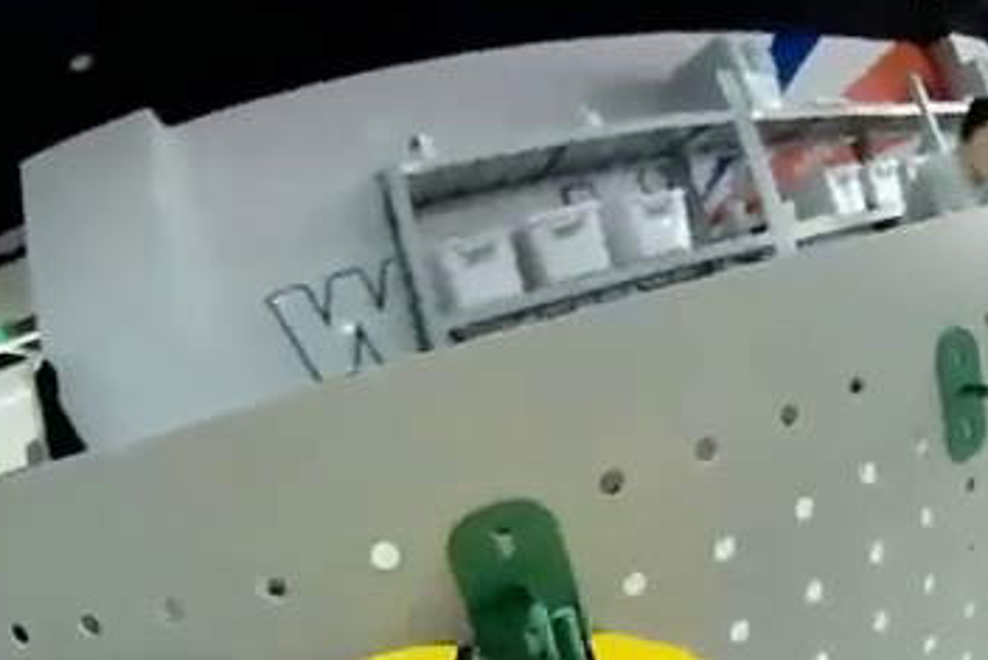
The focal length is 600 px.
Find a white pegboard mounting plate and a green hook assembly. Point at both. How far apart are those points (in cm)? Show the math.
White pegboard mounting plate: pixel (784, 518), depth ~ 13.9 cm
Green hook assembly: pixel (517, 594), depth ~ 12.3 cm
Offset across the image ~ 7.0 cm
Depth offset = 13.9 - 12.3 = 1.6 cm
Total distance = sqrt(offset across the image**2 + depth offset**2) = sqrt(7.0**2 + 1.6**2) = 7.2 cm
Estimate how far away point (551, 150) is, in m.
2.291
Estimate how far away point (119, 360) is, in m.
2.136
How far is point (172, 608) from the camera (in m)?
0.110
